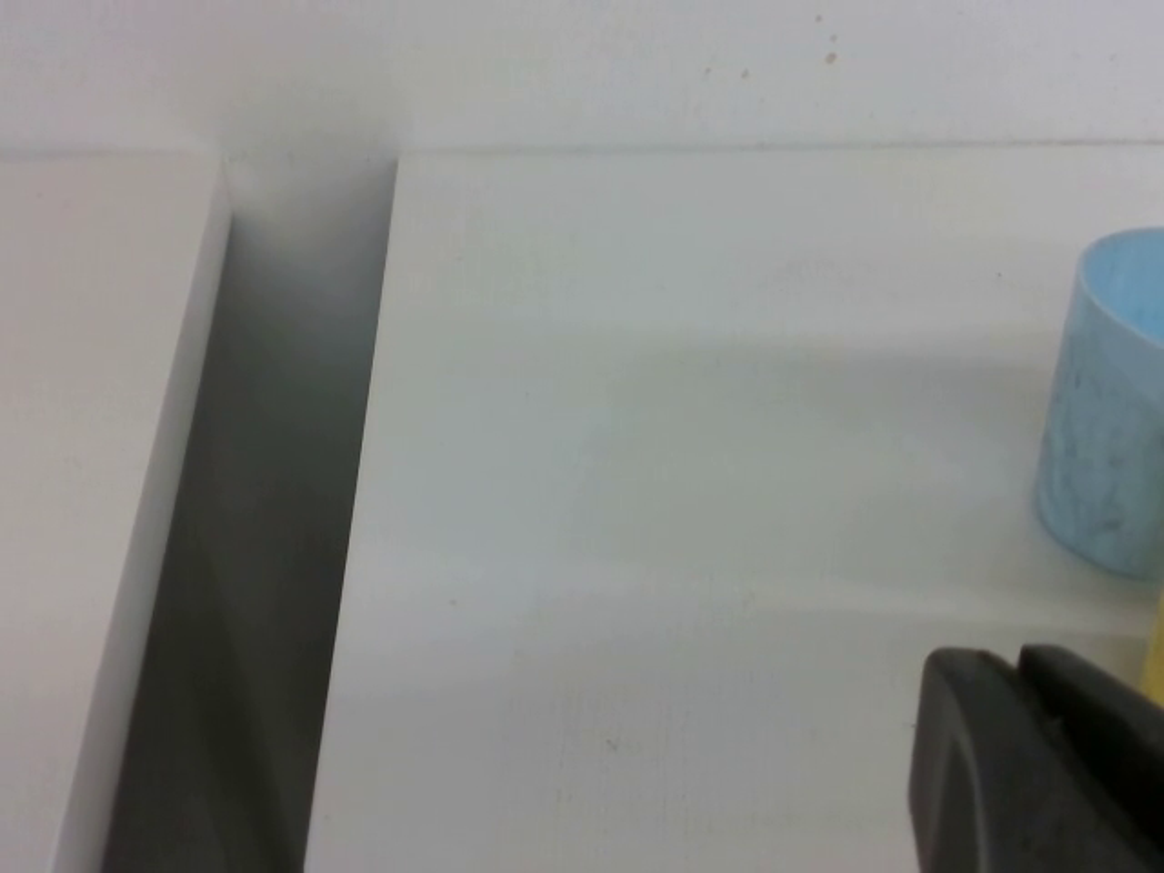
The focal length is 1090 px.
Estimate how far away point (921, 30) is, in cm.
55.2
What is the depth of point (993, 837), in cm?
7.7
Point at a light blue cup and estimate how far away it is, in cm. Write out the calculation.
Pixel: (1110, 410)
Edge pixels: (1099, 240), (1099, 564)
Span in the image = 564 - 240 = 324 px
Physical span ≈ 9.8 cm
Depth = focal length × physical span / span in the image = 1090 × 9.8 / 324 = 33.0 cm
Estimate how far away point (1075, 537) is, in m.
0.341
